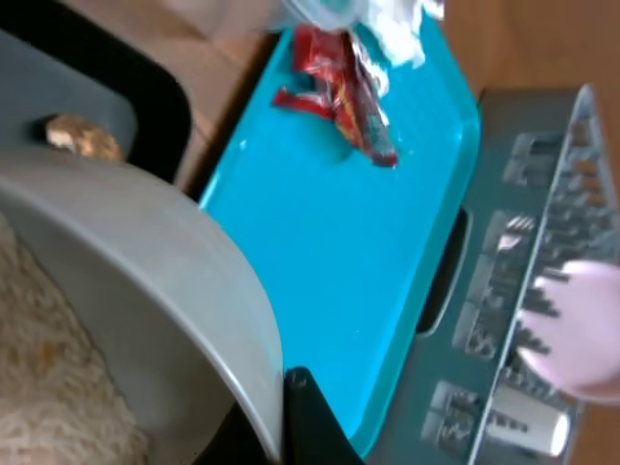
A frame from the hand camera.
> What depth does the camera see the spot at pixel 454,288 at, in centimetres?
45.9
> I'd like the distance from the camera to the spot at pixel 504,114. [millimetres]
504
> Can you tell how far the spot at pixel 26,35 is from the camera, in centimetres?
17.5
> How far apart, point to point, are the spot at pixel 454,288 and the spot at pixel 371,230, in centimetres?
13.4
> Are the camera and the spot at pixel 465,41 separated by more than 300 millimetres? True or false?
true
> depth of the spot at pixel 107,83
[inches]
8.0
